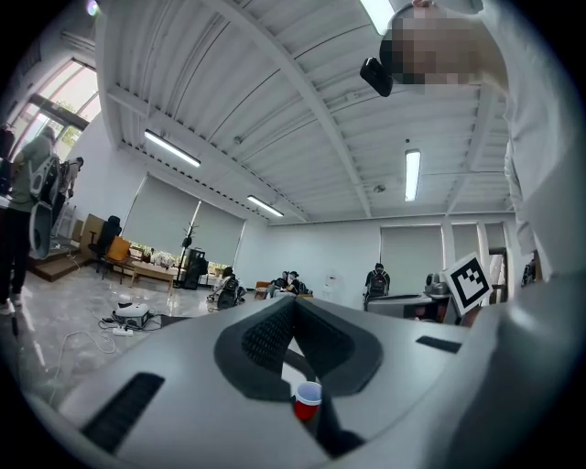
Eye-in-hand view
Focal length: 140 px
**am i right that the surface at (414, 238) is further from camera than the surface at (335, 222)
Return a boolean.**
False

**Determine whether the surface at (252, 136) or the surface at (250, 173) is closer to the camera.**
The surface at (252, 136) is nearer.

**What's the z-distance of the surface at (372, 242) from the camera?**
3.29 m.

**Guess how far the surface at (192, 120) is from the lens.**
The surface at (192, 120) sits about 1.54 m away.

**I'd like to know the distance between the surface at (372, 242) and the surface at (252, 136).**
3.53 m

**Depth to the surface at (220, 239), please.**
Maybe 4.32 m.

